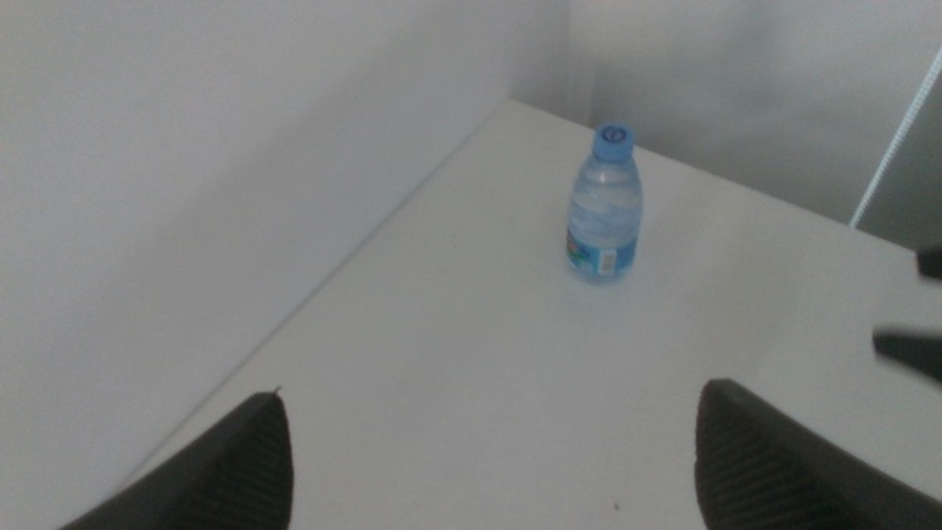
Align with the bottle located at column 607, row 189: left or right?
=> Right.
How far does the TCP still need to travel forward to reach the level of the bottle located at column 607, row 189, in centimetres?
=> 42.5 cm.
